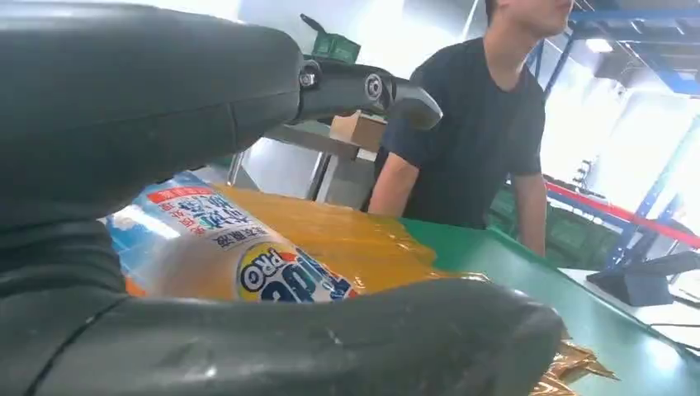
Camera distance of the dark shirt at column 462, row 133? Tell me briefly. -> 43.4 centimeters, roughly.
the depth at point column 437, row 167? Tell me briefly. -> About 44.3 centimeters from the camera.
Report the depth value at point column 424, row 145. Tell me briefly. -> 43.3 centimeters.
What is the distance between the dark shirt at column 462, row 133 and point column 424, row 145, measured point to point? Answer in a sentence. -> They're about 5.0 centimeters apart.
